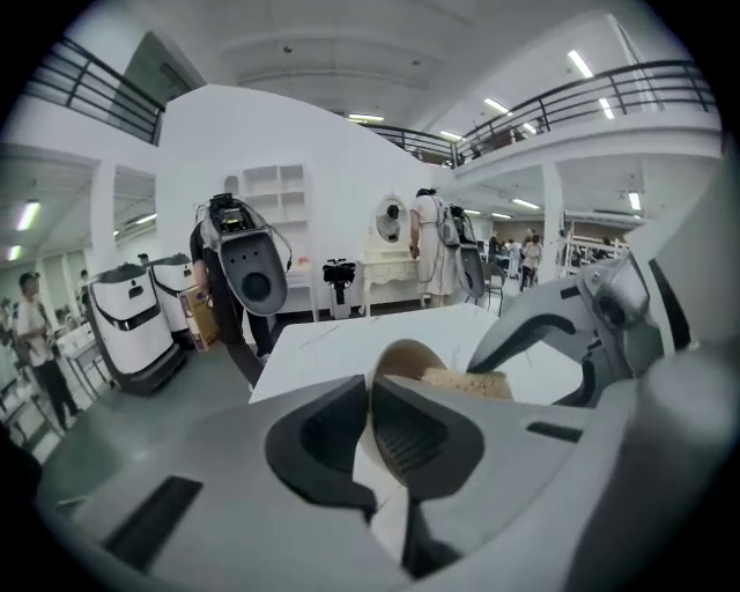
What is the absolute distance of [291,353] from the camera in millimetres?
393

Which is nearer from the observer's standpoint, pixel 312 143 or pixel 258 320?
pixel 258 320

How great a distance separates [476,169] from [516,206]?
2.500 meters

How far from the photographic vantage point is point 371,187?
6.833 ft

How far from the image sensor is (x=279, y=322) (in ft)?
7.308

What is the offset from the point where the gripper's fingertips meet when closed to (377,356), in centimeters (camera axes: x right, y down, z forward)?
(1.2, 9.1, 27.0)

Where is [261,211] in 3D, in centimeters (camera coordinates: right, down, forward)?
(-124.1, -95.5, 174.0)

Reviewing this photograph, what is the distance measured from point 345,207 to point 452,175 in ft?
12.731

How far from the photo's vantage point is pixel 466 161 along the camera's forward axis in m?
3.853

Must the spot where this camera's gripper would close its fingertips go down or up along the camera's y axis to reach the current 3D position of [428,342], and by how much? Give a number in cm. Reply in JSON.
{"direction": "down", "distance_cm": 7.3}

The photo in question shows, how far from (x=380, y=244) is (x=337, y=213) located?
2.271ft

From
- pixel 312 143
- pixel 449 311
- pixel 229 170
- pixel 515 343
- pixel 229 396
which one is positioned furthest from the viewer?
pixel 312 143

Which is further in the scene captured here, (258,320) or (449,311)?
(258,320)

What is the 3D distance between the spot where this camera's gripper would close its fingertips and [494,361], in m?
0.091

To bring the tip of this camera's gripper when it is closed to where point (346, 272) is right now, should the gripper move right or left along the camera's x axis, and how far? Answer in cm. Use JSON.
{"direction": "left", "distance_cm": 26.3}

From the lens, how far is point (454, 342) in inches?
16.12

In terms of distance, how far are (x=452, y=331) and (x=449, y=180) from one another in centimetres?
508.4

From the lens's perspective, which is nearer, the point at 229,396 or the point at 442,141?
the point at 229,396

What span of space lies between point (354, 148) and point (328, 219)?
1.015m

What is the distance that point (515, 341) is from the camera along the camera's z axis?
10.3 cm

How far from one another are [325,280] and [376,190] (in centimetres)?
136.3

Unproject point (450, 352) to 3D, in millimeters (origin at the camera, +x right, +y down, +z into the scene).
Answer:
(192, 140, 376)

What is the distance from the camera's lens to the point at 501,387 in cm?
10.7

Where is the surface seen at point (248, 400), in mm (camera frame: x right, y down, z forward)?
(-889, 799, 1015)

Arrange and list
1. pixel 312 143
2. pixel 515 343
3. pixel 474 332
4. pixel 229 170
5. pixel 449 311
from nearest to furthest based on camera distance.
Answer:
pixel 515 343
pixel 474 332
pixel 449 311
pixel 229 170
pixel 312 143

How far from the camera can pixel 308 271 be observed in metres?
1.628

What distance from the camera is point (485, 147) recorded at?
3.034 metres
